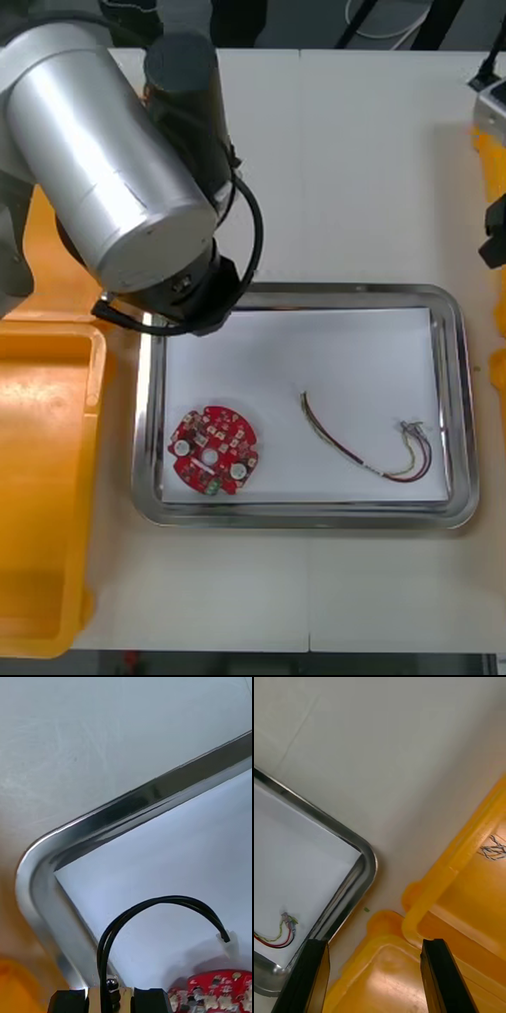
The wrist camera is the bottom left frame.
From where the picture was taken, the surface at (x=47, y=872) is about 190 mm away.
From where the picture was taken, the metal tray at (x=35, y=871) is about 171 mm away.
From where the picture was taken, the surface at (x=225, y=962) is about 226 mm away.
From where the picture was taken, the surface at (x=125, y=1000) is about 96 mm away.
From where the picture was taken, the surface at (x=183, y=753) is about 189 mm away.
From where the picture was taken, the circuit board at (x=223, y=1007) is about 216 mm away.
Of the surface at (x=65, y=680) and the surface at (x=229, y=859), the more distant from the viewpoint is the surface at (x=229, y=859).
From the viewpoint of this photo, the surface at (x=6, y=818) is 193 mm away.
